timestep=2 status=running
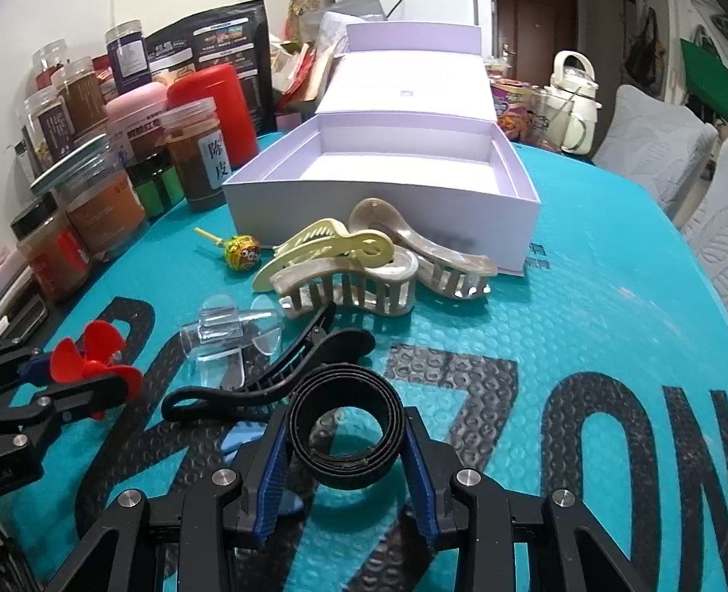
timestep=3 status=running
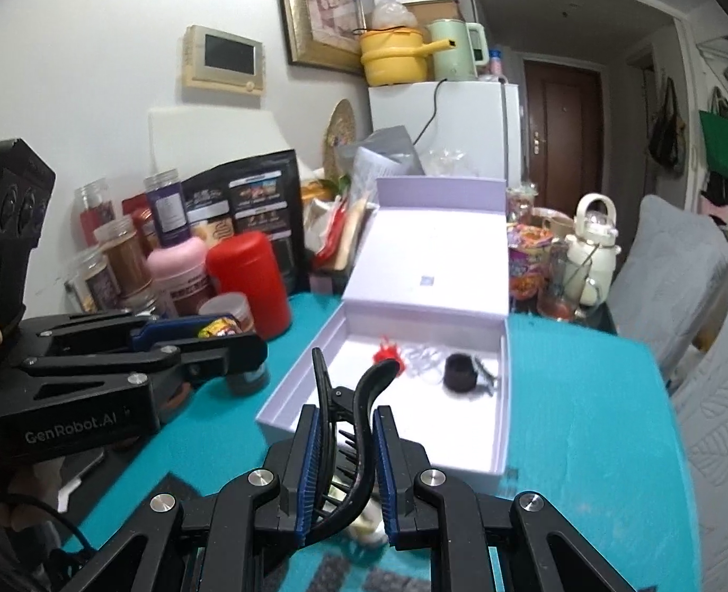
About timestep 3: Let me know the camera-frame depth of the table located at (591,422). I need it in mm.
278 mm
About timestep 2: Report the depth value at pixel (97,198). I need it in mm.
232 mm
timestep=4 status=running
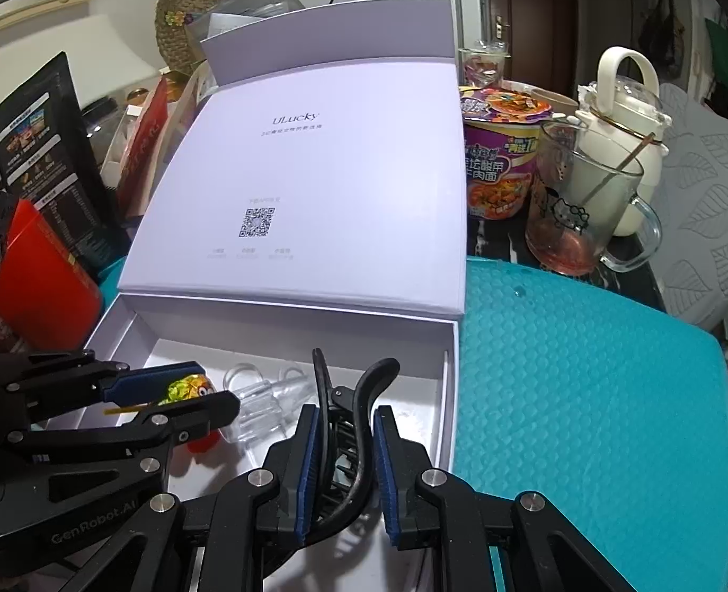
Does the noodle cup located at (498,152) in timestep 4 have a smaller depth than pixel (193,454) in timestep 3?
Yep
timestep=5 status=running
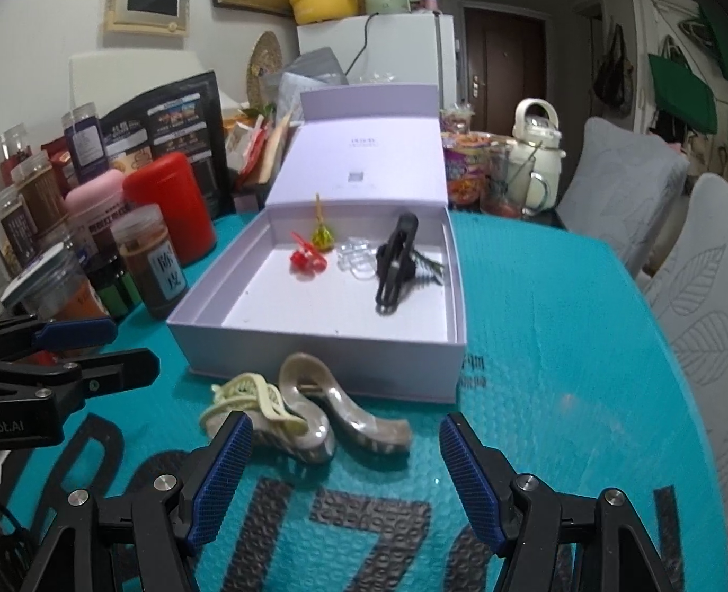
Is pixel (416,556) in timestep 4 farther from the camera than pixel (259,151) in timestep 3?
Nope
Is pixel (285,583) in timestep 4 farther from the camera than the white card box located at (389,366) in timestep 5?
Nope
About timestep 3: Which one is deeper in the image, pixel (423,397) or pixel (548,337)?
Pixel (548,337)
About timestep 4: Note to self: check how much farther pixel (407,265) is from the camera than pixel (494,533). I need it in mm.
91 mm
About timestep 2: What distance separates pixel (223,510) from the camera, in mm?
61 mm
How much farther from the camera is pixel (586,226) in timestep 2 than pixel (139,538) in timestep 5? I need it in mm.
217 mm
